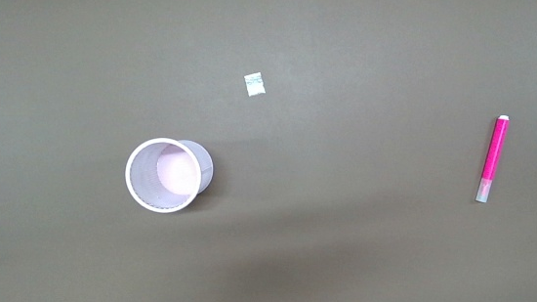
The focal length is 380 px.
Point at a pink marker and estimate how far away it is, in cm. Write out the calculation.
Pixel: (503, 121)
Edges: (480, 202), (504, 115)
Span in pixels = sqrt((504 - 480)^2 + (202 - 115)^2) = 90 px
True span ≈ 13.3 cm
Depth = focal length * true span / span in pixels = 380 * 13.3 / 90 = 56.2 cm
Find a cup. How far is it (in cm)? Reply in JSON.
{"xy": [168, 171], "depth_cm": 53.9}
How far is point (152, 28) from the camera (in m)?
0.524
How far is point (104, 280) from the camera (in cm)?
56.0
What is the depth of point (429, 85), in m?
0.553
